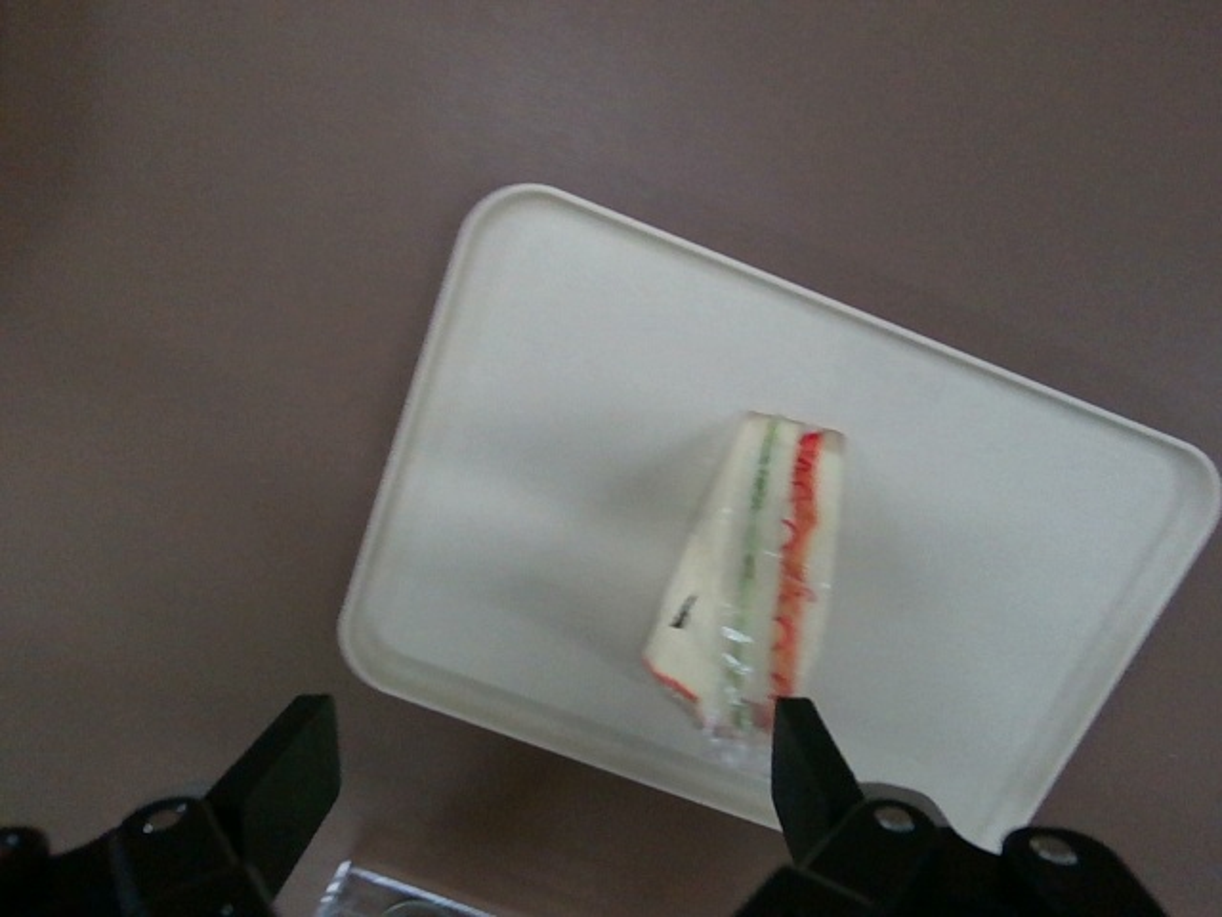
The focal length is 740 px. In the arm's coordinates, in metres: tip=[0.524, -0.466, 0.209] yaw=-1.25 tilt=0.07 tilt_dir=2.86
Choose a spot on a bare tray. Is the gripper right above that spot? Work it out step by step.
Bare tray: pixel (552, 478)
Where the gripper would land: (605, 482)
Gap right in the image: about -0.026 m
Gap up in the image: about 0.002 m
Image right, in the arm's axes = (cos(yaw), sin(yaw)) = (cos(-1.25), sin(-1.25)) = (0.315, -0.949)
Image up, in the arm's axes = (-sin(yaw), cos(yaw)) = (0.949, 0.315)
Move = gap right * image right + gap up * image up = -0.026 * (0.315, -0.949) + 0.002 * (0.949, 0.315) = (-0.006, 0.025) m
Goal = tip + move = (0.524, -0.466) + (-0.006, 0.025) = (0.518, -0.441) m
Distance to move = sqrt((-0.006)^2 + 0.025^2) = 0.026 m
Lined up (within 0.02 m)? 0.026 >= 0.02, so no
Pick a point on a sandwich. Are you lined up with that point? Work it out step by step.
Sandwich: pixel (755, 574)
Where the gripper would land: (605, 482)
Gap right in the image: about 0.066 m
Gap up in the image: about -0.027 m
Image right, in the arm's axes = (cos(yaw), sin(yaw)) = (cos(-1.25), sin(-1.25)) = (0.315, -0.949)
Image up, in the arm's axes = (-sin(yaw), cos(yaw)) = (0.949, 0.315)
Move = gap right * image right + gap up * image up = 0.066 * (0.315, -0.949) + (-0.027) * (0.949, 0.315) = (-0.005, -0.071) m
Goal = tip + move = (0.524, -0.466) + (-0.005, -0.071) = (0.519, -0.537) m
Distance to move = sqrt((-0.005)^2 + (-0.071)^2) = 0.071 m
Lined up (within 0.02 m)? 0.071 >= 0.02, so no
